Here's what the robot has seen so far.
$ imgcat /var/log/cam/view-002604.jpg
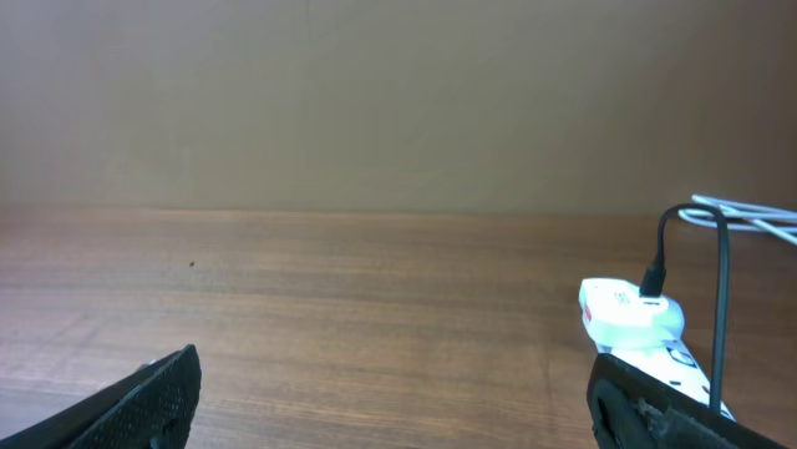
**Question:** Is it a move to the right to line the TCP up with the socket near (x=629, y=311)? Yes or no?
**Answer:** Yes.

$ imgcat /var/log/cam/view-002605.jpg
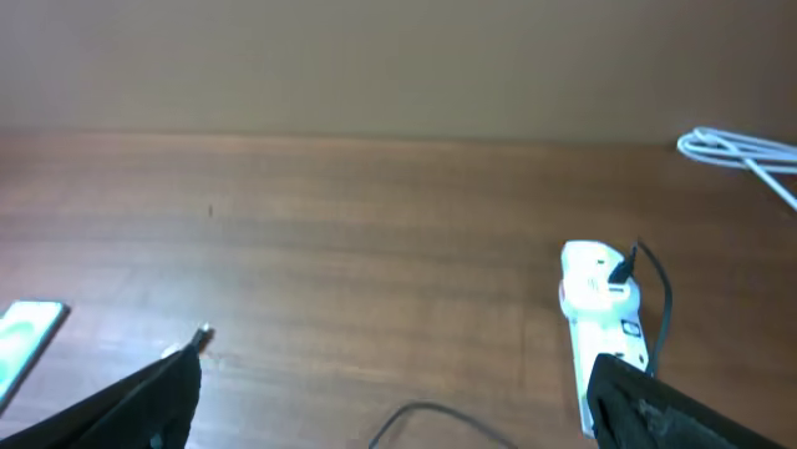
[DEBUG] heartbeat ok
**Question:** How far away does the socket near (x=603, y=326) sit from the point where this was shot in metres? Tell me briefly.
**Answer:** Approximately 0.397 m.

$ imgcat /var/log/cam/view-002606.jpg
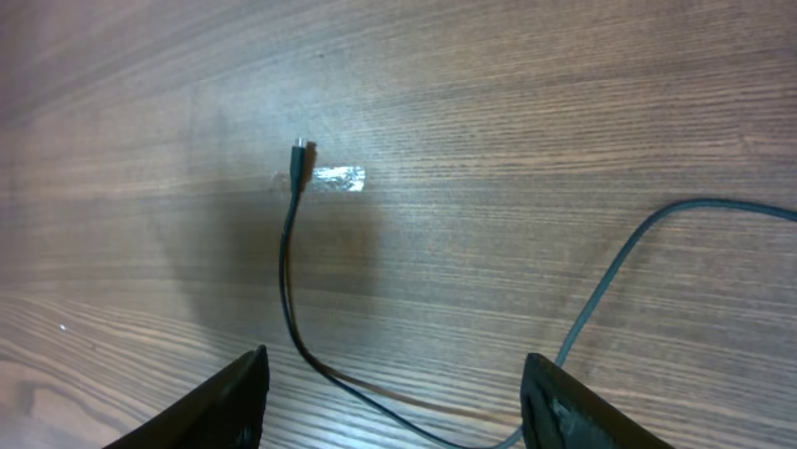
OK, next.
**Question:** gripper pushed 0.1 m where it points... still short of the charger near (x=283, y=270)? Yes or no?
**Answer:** Yes.

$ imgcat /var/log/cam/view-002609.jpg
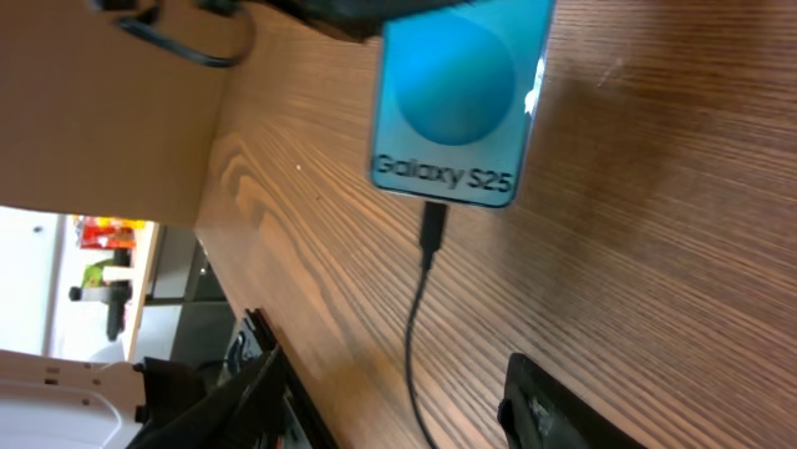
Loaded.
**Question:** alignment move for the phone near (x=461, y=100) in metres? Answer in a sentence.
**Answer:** 0.028 m to the right and 0.047 m up should do it.

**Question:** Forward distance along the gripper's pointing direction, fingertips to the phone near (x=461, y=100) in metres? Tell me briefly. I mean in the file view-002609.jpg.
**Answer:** 0.108 m in the pointing direction.

